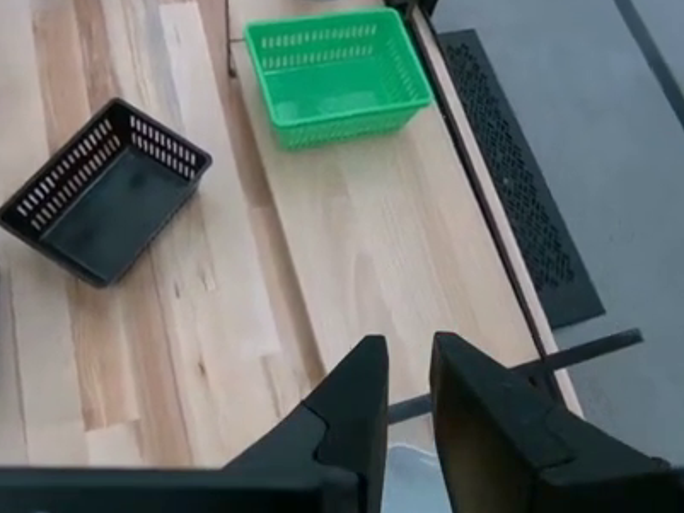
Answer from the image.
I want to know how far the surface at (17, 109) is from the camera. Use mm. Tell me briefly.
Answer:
The z-distance from the camera to the surface at (17, 109) is 566 mm.
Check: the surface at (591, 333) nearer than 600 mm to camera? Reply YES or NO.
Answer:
NO
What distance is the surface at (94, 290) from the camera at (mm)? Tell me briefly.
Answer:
In camera coordinates, the surface at (94, 290) has a depth of 512 mm.
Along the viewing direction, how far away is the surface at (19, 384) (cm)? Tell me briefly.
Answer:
The distance between the lens and the surface at (19, 384) is 47.2 cm.
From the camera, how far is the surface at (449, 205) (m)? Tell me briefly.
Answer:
The distance between the lens and the surface at (449, 205) is 0.557 m.
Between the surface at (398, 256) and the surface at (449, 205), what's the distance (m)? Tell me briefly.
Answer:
The distance separating the surface at (398, 256) and the surface at (449, 205) is roughly 0.081 m.
